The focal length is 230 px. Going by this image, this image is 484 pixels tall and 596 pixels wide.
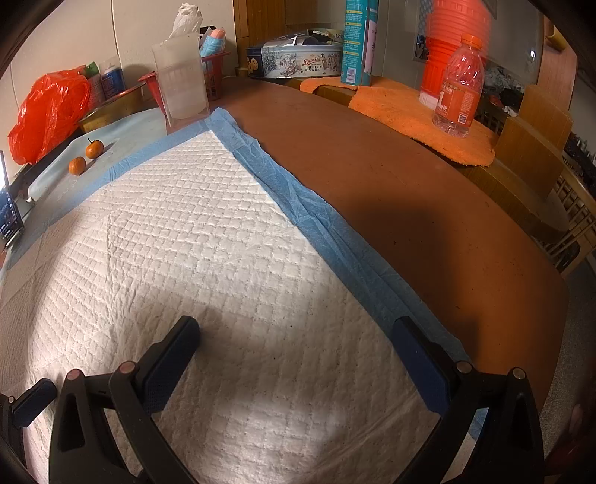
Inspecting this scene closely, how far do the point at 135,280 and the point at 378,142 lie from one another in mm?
266

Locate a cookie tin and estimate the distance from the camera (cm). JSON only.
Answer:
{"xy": [298, 63], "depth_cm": 38.7}

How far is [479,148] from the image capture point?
234 mm

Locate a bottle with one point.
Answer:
[460, 86]

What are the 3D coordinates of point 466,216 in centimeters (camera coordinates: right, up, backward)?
(15.1, 3.1, -16.1)

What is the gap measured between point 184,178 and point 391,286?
193mm

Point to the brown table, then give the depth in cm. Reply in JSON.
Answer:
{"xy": [428, 209], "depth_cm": 16.4}

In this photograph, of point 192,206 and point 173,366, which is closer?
point 173,366

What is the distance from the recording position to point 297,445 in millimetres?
77

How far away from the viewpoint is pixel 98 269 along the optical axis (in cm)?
13.0

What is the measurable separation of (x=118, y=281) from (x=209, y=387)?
10.0 cm

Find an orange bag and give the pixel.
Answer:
(48, 115)

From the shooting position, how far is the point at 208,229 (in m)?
0.150

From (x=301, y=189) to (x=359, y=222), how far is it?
0.050 m

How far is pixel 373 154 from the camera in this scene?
8.26 inches

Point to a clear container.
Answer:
(183, 89)

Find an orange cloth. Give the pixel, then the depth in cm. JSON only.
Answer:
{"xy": [410, 112], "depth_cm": 28.5}

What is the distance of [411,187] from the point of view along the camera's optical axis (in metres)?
0.180

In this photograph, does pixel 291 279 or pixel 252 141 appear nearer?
pixel 291 279

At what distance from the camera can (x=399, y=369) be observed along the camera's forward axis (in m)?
0.097

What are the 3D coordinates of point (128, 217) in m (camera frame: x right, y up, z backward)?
(-0.149, 0.030, -0.163)

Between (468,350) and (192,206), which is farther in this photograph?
(192,206)

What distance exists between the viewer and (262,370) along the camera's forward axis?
0.326 feet
